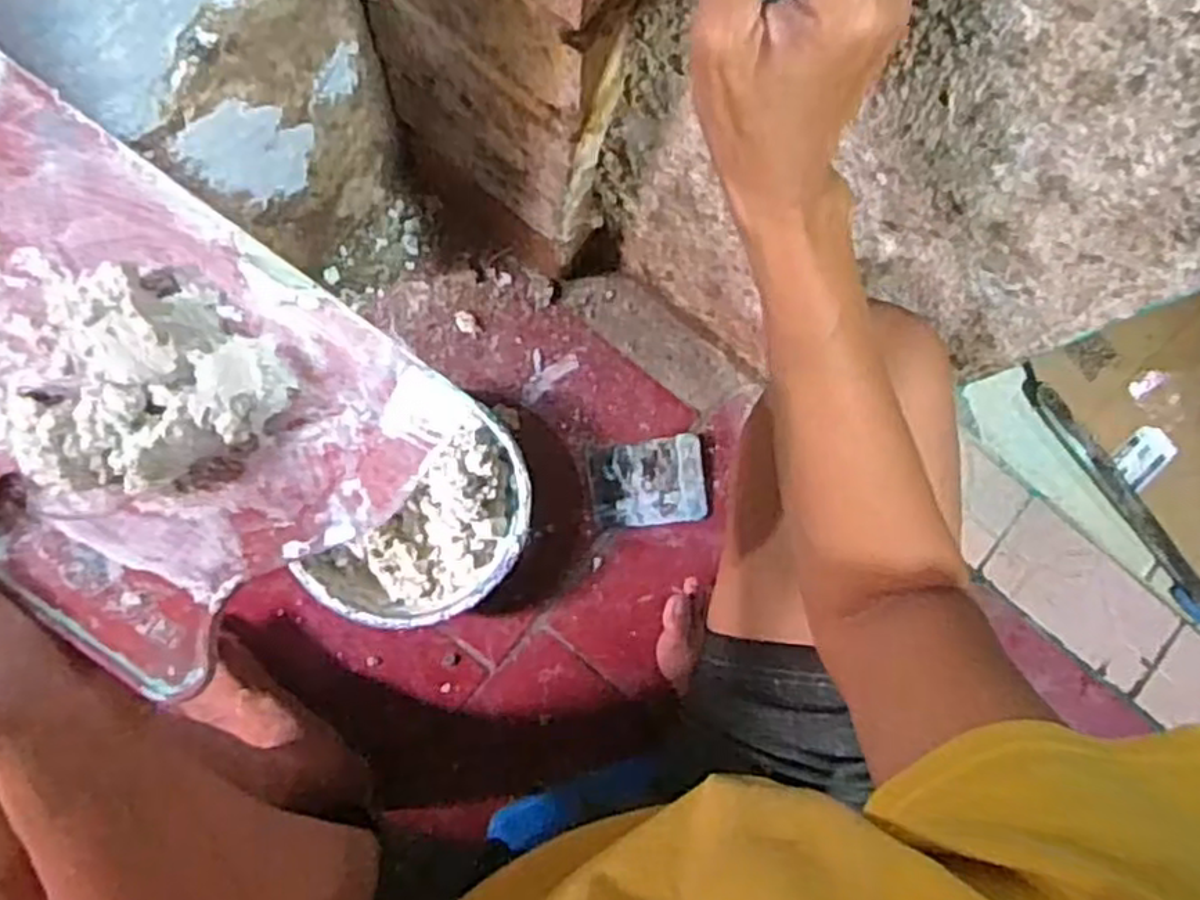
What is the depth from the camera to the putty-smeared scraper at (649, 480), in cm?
81.2
